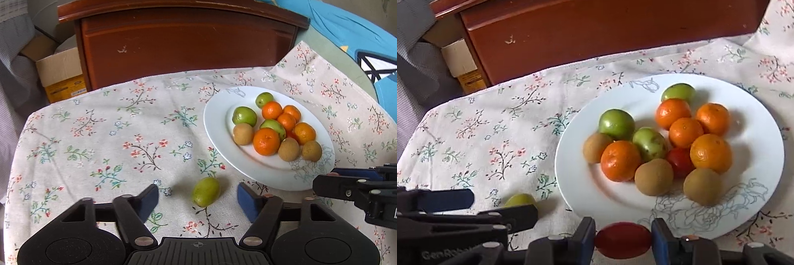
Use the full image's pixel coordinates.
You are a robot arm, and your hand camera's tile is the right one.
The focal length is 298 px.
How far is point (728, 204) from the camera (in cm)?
20.8
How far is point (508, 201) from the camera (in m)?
0.239
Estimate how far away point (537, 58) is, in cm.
38.9
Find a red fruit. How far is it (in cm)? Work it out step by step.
Location: (623, 240)
Opposite edges: (623, 221), (623, 259)
Span in pixels = 259 - 221 = 38 px
True span: about 1.8 cm
Distance from the camera = focal length * true span / span in pixels = 298 * 1.8 / 38 = 14.1 cm
